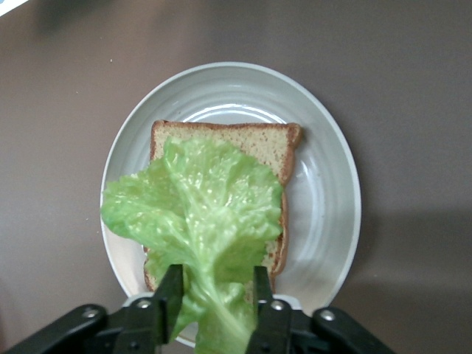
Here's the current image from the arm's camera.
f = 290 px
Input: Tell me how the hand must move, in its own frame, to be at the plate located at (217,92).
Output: Left: 0.4 cm, up: 11.7 cm and forward: 6.2 cm.
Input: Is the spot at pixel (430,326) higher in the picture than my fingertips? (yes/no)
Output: No.
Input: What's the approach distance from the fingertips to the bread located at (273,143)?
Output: 2.7 cm.
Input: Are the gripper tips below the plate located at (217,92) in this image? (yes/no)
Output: Yes.
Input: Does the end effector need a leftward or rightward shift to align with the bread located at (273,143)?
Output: Right.
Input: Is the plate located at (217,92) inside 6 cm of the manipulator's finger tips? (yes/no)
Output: No.
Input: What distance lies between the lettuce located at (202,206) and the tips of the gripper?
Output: 4.8 cm.
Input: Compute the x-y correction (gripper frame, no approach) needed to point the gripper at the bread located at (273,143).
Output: Right: 3.4 cm and up: 7.9 cm.
